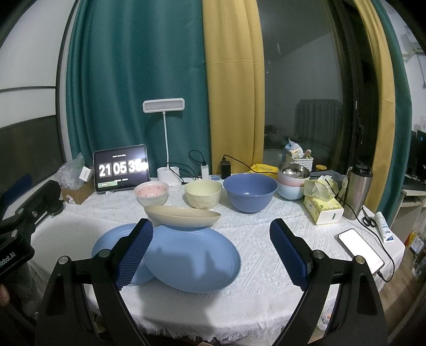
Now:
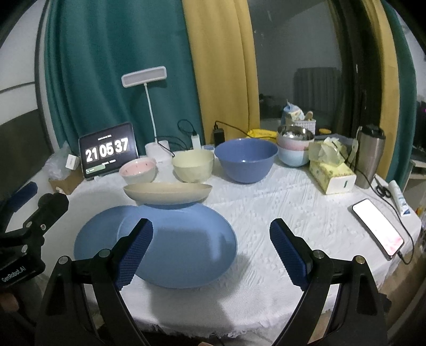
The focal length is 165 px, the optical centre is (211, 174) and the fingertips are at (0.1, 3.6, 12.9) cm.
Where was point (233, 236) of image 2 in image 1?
[237, 255]
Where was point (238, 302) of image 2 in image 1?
[241, 307]
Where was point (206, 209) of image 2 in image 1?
[214, 232]
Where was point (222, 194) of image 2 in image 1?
[227, 221]
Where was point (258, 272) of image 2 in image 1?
[257, 284]
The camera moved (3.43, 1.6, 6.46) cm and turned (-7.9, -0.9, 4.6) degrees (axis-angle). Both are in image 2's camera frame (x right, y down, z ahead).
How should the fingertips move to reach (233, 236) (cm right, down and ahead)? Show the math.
Match in image 1: (237, 255)
Lens distortion: too large to triangulate
Depth ≈ 26.1 cm
Right of the camera ≈ 3.8 cm
Down from the camera ≈ 10.4 cm
From the fingertips = (right, down, depth) − fingertips = (3.8, 10.4, 26.1) − (0.1, 3.6, 12.9) = (3.7, 6.8, 13.2) cm
Between the fingers? no
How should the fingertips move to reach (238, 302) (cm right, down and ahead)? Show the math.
Match in image 1: (241, 307)
Lens distortion: too large to triangulate
Depth ≈ 17.0 cm
Right of the camera ≈ 3.7 cm
Down from the camera ≈ 17.4 cm
From the fingertips = (right, down, depth) − fingertips = (3.7, 17.4, 17.0) − (0.1, 3.6, 12.9) = (3.6, 13.8, 4.1) cm
Between the fingers? no
